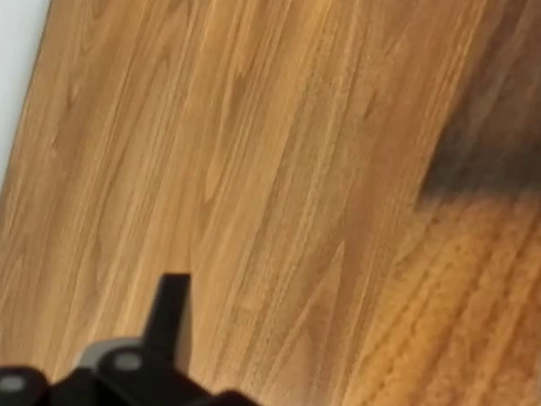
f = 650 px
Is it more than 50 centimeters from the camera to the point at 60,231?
Yes
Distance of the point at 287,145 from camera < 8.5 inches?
No
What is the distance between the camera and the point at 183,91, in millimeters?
Close to 563 millimeters.
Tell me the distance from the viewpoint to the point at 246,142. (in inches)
Depth: 20.0 inches.
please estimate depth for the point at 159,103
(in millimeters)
It's 583 millimeters away.
